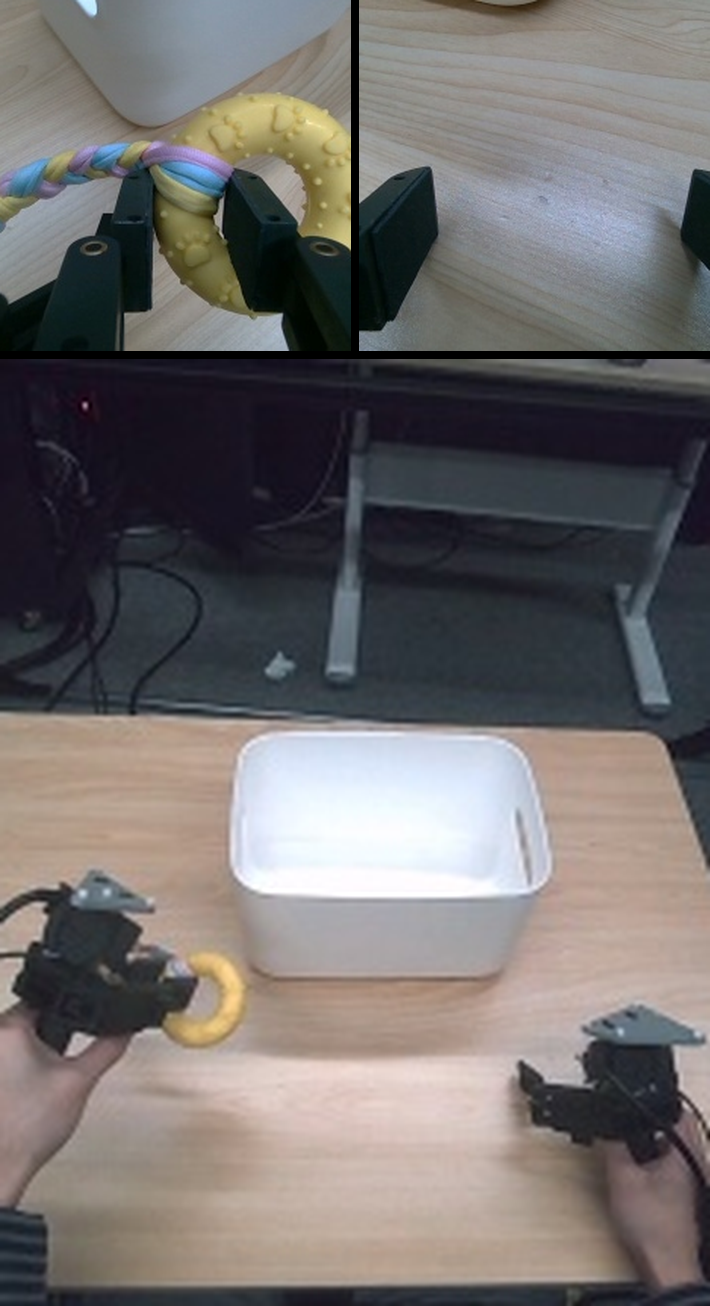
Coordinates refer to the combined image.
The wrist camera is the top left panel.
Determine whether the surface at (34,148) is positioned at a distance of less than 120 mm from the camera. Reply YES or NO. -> NO
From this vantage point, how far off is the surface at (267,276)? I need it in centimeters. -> 7.5 cm
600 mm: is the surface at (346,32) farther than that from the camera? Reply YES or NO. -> NO
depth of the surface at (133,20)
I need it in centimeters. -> 15.3 cm
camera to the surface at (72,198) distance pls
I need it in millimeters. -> 228 mm
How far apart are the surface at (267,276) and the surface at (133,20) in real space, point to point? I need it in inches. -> 5.1 in
